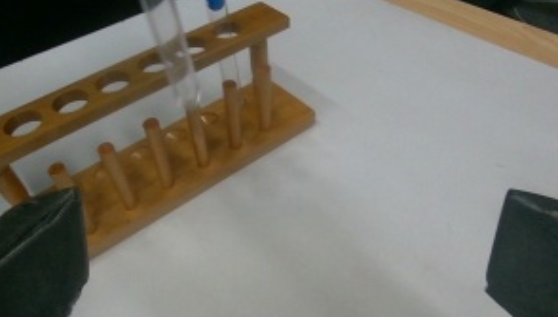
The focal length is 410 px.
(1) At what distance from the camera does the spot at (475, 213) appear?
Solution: 28.9 cm or so.
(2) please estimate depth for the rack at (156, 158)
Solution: I'd estimate 26.6 cm.
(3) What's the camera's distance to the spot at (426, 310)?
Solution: It's roughly 24.1 cm from the lens.
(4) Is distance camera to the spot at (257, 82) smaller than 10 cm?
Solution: no
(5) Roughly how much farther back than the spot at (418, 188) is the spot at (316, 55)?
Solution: About 12.3 cm further away.
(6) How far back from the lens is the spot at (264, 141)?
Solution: 32.1 cm from the camera.
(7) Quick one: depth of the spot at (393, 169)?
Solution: The depth is 31.8 cm.
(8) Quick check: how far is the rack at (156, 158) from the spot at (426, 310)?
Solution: About 18.8 cm apart.
